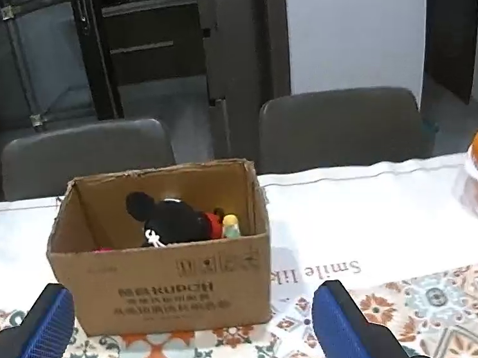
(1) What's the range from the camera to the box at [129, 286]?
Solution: Estimated at 40.8 centimetres.
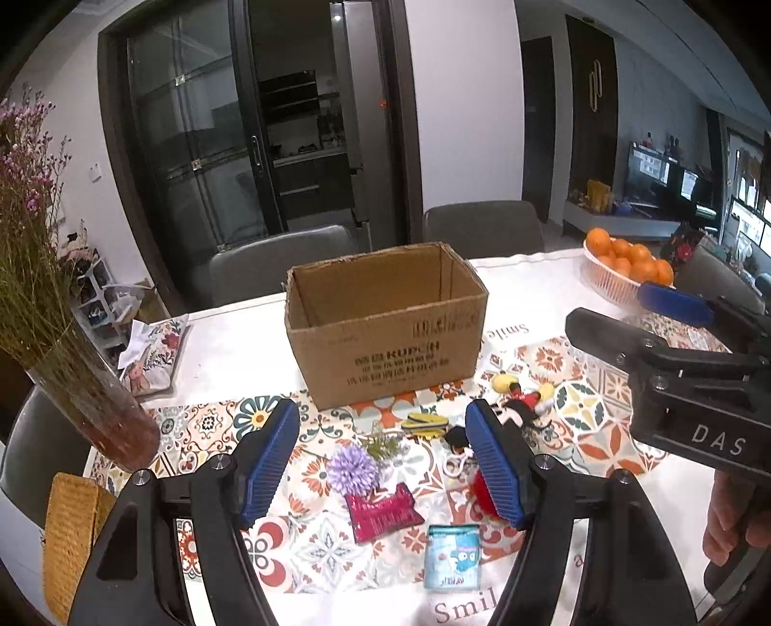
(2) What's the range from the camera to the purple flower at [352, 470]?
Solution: Estimated at 27.8 centimetres.
